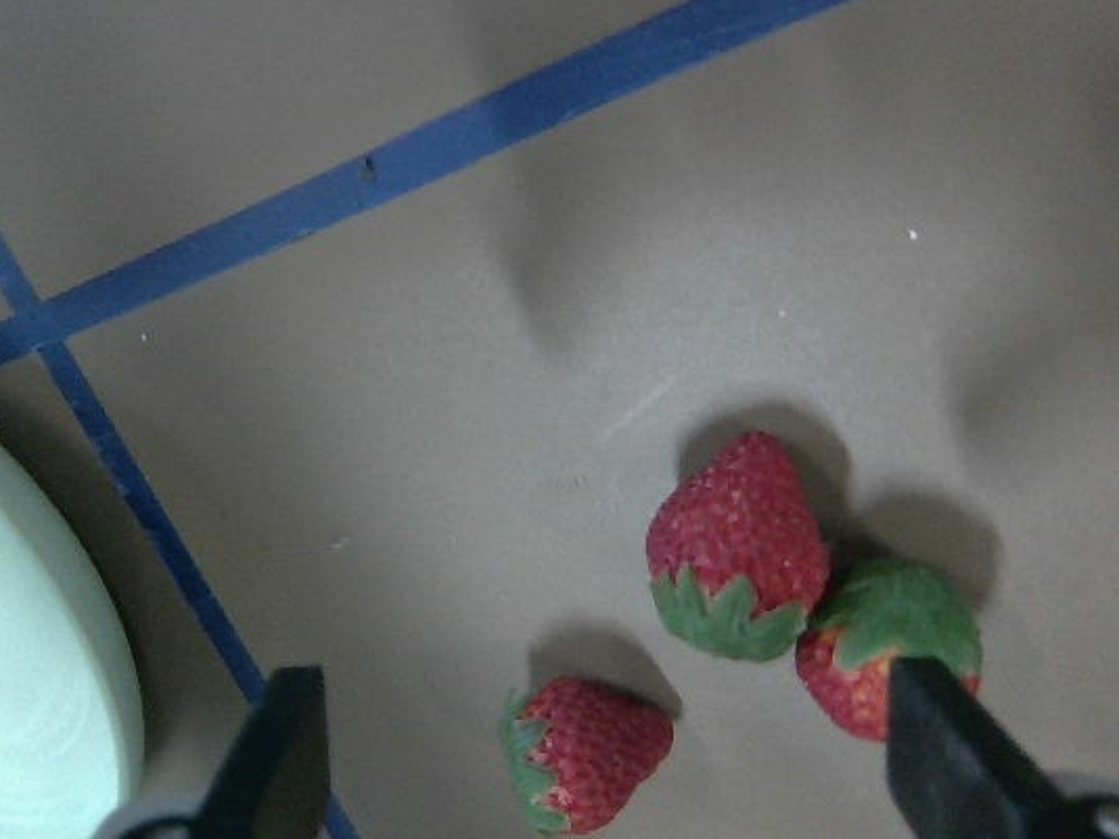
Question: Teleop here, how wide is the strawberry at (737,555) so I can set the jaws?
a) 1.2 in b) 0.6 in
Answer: a

